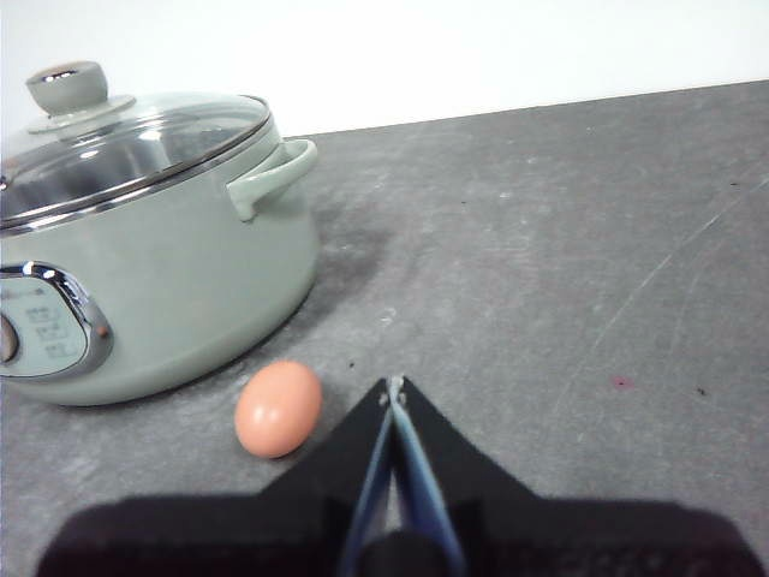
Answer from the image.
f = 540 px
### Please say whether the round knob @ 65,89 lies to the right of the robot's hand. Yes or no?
no

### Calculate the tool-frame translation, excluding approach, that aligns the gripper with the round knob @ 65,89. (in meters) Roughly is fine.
Shift 0.20 meters left and 0.06 meters up.

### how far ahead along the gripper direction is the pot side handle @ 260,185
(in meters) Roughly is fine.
Roughly 0.20 meters.

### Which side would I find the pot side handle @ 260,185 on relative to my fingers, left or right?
Left, judging by the image.

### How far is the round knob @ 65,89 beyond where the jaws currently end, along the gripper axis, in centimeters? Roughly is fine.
Around 24 centimeters forward.

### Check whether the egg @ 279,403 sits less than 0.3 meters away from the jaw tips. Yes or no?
yes

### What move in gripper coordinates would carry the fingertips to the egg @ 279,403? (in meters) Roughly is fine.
Shift 0.06 meters left, 0.08 meters down and 0.12 meters forward.

